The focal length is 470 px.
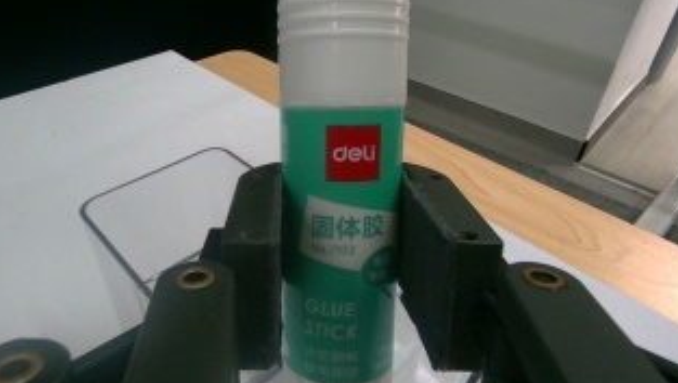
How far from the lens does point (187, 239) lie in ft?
0.96

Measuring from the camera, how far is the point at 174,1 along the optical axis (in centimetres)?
81.8

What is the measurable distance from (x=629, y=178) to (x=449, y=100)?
2.087 feet

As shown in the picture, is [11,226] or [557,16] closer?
[11,226]

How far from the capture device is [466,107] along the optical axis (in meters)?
1.78

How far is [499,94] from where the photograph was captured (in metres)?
1.69

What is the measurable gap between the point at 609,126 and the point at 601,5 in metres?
0.62

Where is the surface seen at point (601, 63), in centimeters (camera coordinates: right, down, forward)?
(79.2, -39.0, 148.6)

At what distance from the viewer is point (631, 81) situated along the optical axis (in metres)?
1.87

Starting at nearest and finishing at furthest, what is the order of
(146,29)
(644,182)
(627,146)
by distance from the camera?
(146,29) < (644,182) < (627,146)

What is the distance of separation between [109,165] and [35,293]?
0.405ft

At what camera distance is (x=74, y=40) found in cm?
68.6

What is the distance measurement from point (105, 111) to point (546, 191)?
38.3cm

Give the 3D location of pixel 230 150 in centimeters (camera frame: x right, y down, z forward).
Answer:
(-8.8, -3.3, 37.6)

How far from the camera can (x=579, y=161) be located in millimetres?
1660

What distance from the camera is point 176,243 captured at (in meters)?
0.29

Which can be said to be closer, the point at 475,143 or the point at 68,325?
the point at 68,325
